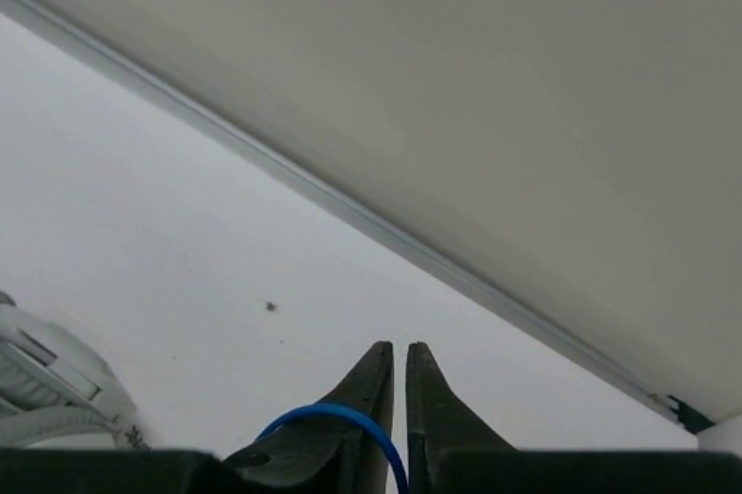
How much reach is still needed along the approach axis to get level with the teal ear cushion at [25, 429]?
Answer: 5.8 cm
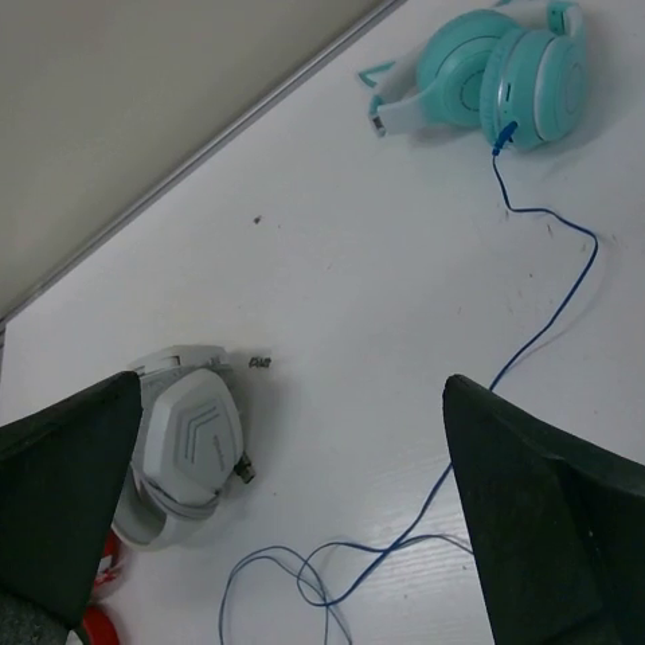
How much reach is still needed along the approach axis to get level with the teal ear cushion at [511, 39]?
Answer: 30.3 cm
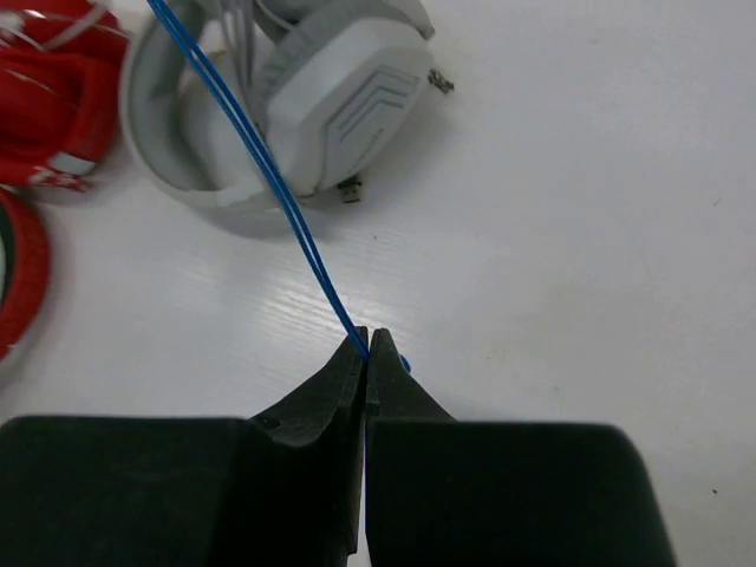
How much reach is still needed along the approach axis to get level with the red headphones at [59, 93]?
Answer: 20.5 cm
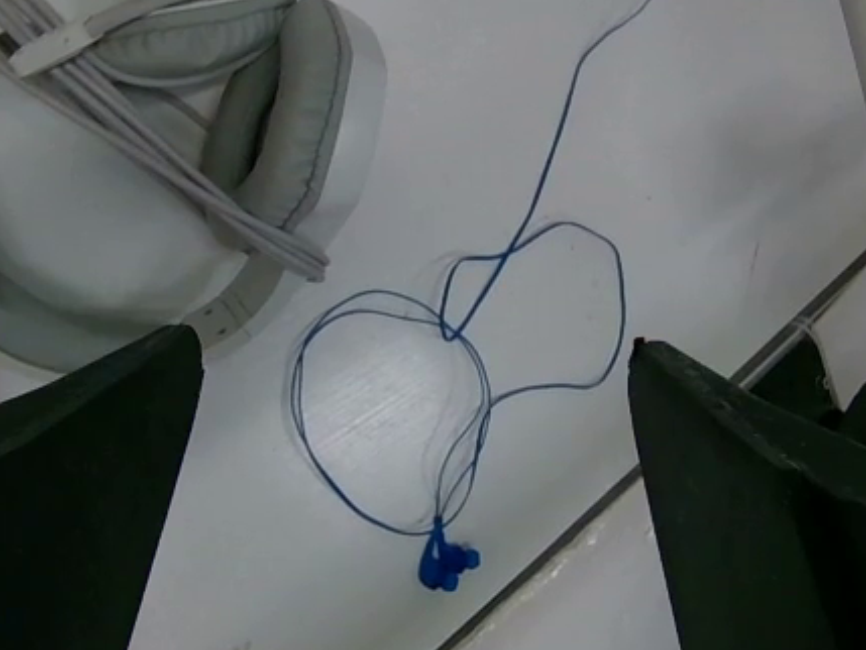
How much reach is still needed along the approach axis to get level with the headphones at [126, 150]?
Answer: 13.8 cm
